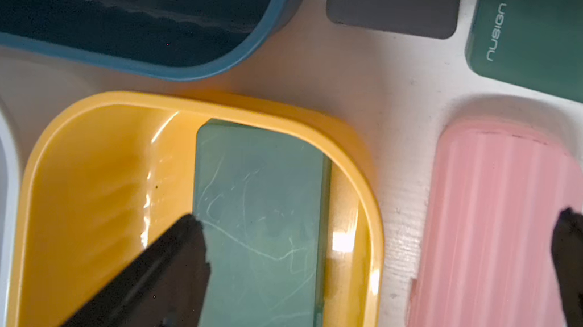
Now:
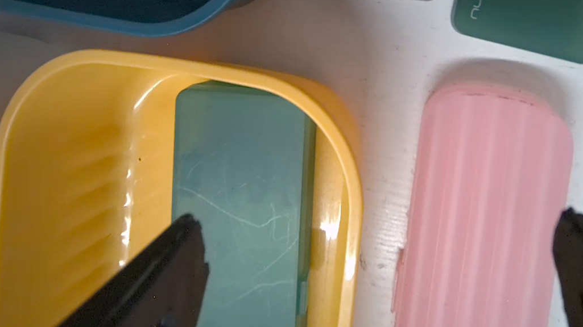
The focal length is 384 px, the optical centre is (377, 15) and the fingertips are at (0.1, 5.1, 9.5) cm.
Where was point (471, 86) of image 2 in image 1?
[484, 122]
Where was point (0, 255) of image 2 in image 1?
[26, 281]
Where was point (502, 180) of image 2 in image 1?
[515, 215]
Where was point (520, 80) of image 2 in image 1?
[532, 116]
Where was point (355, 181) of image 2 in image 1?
[376, 218]
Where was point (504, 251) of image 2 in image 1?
[516, 282]
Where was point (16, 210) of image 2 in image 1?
[41, 243]
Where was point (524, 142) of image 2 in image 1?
[537, 179]
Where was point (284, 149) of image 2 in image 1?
[301, 184]
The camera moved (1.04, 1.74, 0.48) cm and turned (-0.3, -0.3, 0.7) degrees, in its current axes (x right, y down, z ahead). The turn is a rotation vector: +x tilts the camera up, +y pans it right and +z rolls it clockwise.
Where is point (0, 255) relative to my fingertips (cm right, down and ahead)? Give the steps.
In image 1: (26, 281)
Lens distortion: small, but non-square pixels can throw off triangulation
Depth by eye: about 16.3 cm
Right of the camera: about -16.1 cm
Down from the camera: about 9.6 cm
From the fingertips = (right, down, depth) - fingertips = (-16.1, 9.6, 16.3) - (0.1, 5.1, 9.5) = (-16.2, 4.5, 6.8) cm
If I closed now, would that point be between the fingertips? no
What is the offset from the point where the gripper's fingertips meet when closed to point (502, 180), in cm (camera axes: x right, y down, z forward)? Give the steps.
In image 1: (515, 215)
Lens distortion: small
With the camera's turn undone = (515, 215) rotated by (0.3, 0.3, -0.7) degrees = (519, 211)
Disparity in y = 211 - 180 = 31 px
Pixels from centre = 211 - 15 = 196 px
Depth = (focal length * move down - pixels from centre * move ahead) / disparity = (384 * 1.74 - 196 * 0.48) / 31 = (668.16 - 94.08) / 31 = 574.08 / 31 = 18.5 cm
Right of the camera: about 6.0 cm
Down from the camera: about 7.4 cm
From the fingertips = (right, down, depth) - fingertips = (6.0, 7.4, 18.5) - (0.1, 5.1, 9.5) = (5.9, 2.3, 9.0) cm
If I closed now, would that point be between the fingertips? no
